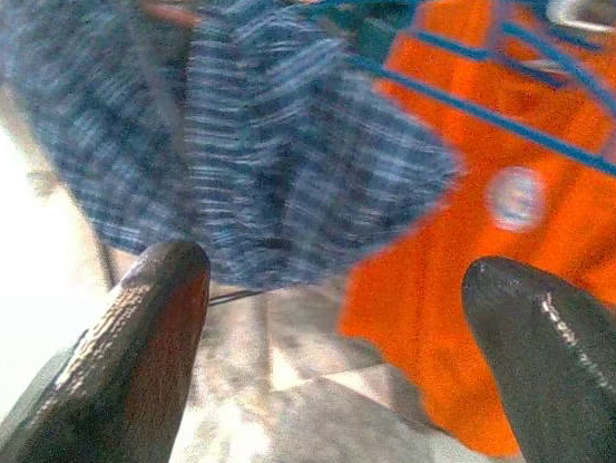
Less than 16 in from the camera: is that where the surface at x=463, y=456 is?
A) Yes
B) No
B
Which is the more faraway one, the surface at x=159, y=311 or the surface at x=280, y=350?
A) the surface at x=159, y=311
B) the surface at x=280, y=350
B
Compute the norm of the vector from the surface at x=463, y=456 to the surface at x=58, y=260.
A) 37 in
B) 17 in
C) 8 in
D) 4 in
A
